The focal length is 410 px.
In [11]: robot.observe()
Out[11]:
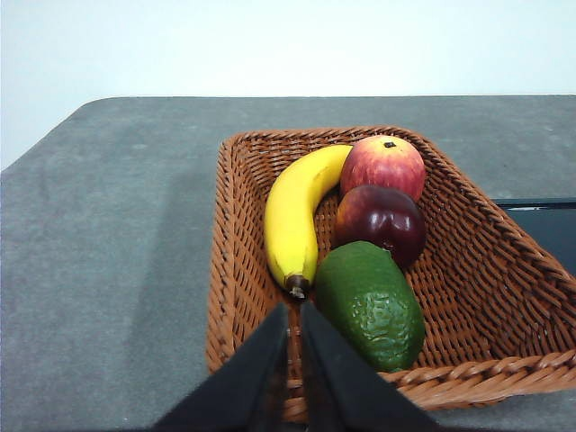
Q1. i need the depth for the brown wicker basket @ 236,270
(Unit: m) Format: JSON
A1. {"value_m": 0.225}

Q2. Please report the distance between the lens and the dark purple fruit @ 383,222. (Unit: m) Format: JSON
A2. {"value_m": 0.276}

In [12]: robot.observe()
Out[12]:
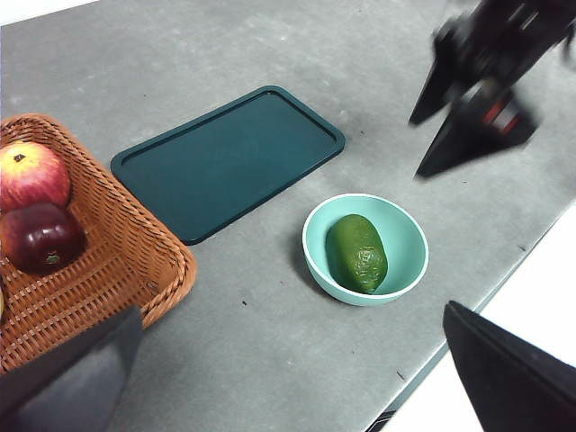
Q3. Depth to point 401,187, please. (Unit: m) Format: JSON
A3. {"value_m": 0.508}

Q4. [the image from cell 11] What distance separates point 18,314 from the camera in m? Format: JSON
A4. {"value_m": 0.280}

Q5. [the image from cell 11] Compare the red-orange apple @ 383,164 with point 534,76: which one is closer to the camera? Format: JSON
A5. {"value": "red-orange apple @ 383,164"}

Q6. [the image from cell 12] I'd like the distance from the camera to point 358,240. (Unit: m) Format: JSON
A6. {"value_m": 0.402}

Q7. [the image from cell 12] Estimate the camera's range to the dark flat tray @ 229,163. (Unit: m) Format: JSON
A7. {"value_m": 0.504}

